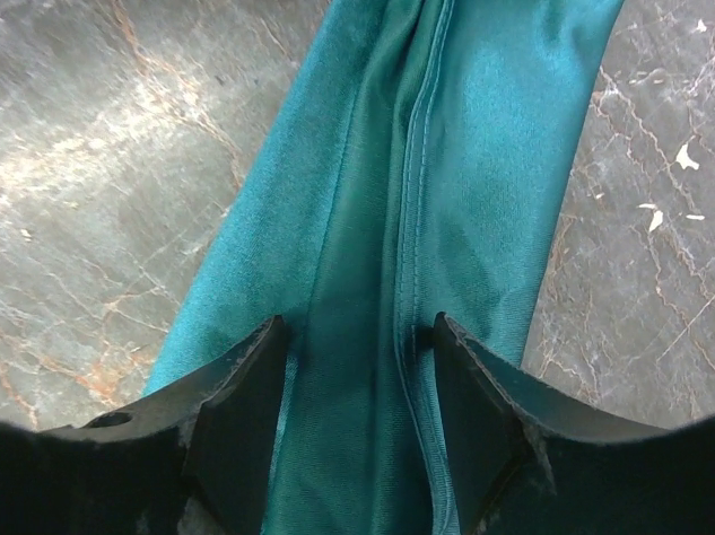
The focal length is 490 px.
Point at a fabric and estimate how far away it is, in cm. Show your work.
Pixel: (389, 228)
Opposite edges: (237, 201), (534, 300)
Size in pixels = √((534 − 237)² + (300 − 201)²) = 313 px
Actual size ≈ 10.3 cm
Distance from the camera = focal length × actual size / size in pixels = 490 × 10.3 / 313 = 16.1 cm
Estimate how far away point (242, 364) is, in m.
0.104
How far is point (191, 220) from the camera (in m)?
0.147
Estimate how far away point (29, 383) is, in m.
0.144
